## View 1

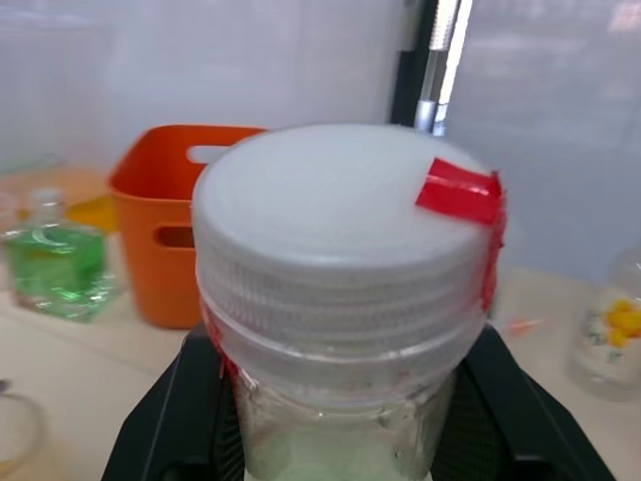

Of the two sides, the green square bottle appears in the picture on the left.
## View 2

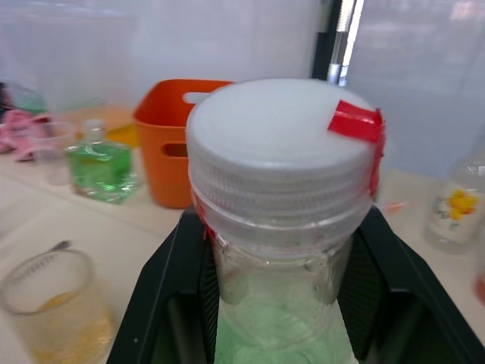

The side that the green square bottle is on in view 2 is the left.
